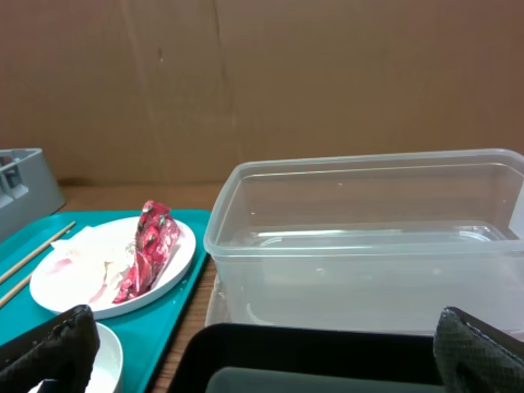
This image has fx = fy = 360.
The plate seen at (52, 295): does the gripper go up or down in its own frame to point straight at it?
down
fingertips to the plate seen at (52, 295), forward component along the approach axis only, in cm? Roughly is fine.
23
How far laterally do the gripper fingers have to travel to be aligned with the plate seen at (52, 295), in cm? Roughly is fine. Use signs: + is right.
-23
